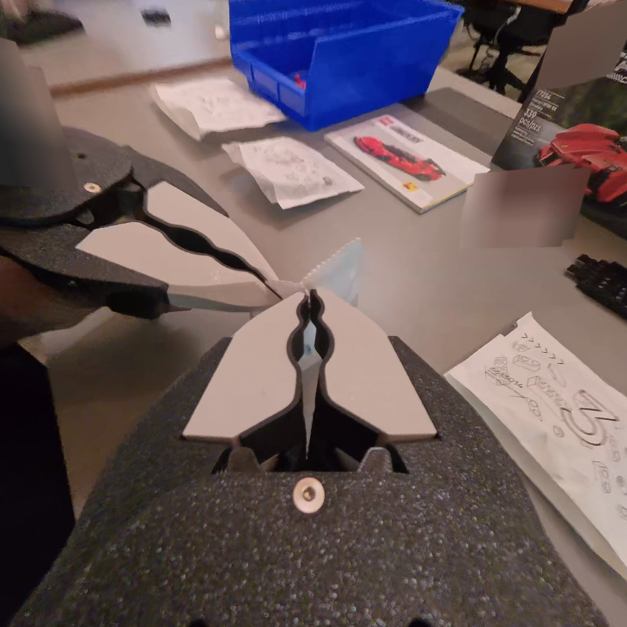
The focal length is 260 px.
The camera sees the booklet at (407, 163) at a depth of 356 mm.
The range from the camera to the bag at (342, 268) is 153 mm.
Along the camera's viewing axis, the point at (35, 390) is 196 mm out.
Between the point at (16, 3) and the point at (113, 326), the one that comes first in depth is the point at (113, 326).
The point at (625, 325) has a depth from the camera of 238 mm.
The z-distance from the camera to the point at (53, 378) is 198 mm.
